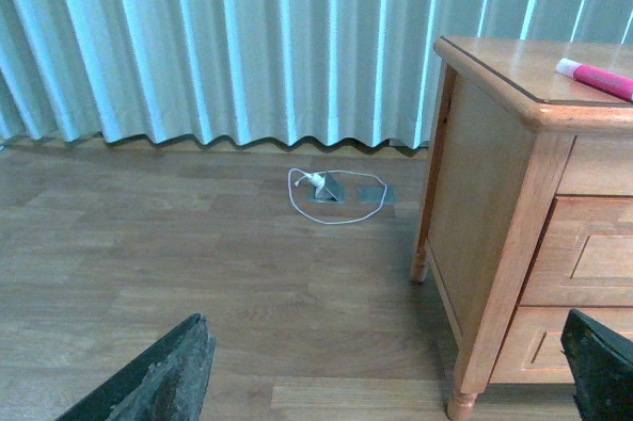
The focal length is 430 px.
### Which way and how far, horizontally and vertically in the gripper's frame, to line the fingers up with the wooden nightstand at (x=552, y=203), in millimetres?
The gripper should go 210 millimetres right and 114 millimetres down.

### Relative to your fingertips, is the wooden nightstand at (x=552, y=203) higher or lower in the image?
The wooden nightstand at (x=552, y=203) is higher in the image.

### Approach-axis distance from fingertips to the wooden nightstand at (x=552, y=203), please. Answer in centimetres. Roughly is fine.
32 centimetres ahead.

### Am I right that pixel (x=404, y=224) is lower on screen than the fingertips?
No.

